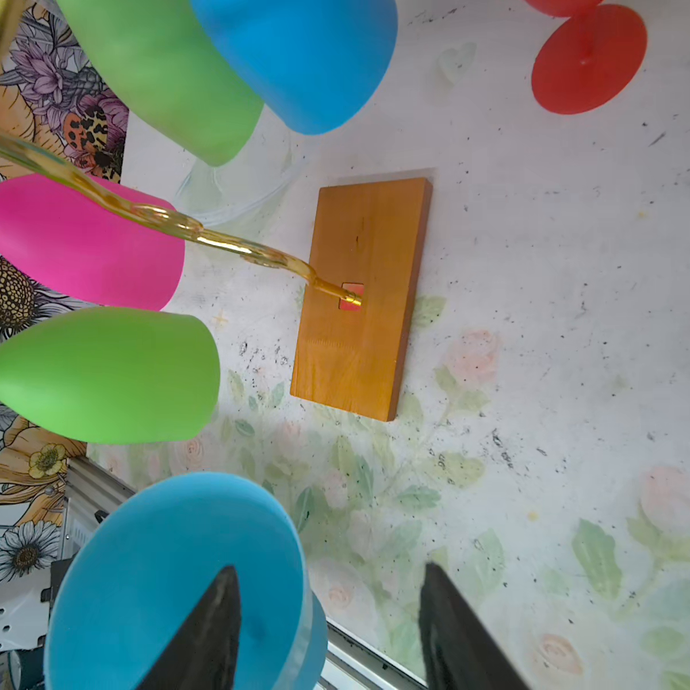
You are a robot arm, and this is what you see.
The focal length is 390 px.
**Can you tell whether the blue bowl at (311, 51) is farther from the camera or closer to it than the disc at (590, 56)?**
closer

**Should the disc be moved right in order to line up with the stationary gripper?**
no

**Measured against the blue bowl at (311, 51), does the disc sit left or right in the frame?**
right

